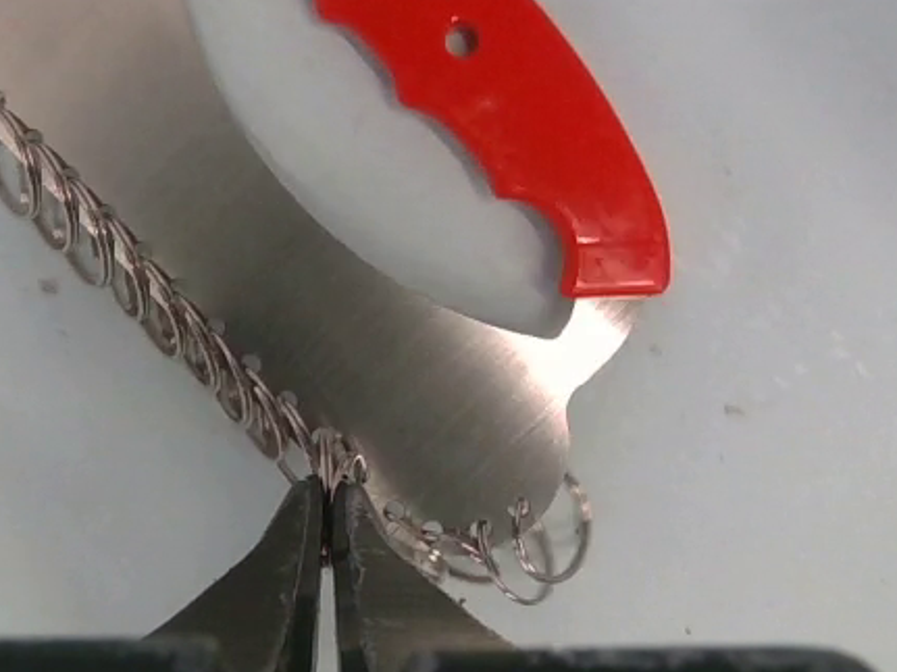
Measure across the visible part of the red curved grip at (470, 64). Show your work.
True size ≈ 2.7 cm
Edge pixels: (422, 111), (535, 3)
Size in the image = √((535 − 422)² + (111 − 3)²) = 156 px
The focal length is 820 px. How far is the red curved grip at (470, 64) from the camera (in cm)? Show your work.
Depth = focal length × true size / size in the image = 820 × 2.7 / 156 = 14.2 cm
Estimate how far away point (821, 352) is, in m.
0.157
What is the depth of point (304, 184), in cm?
16.1
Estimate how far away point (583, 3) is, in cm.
14.7
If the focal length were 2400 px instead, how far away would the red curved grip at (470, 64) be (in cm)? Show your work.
Depth = focal length × true size / size in the image = 2400 × 2.7 / 156 = 41.5 cm
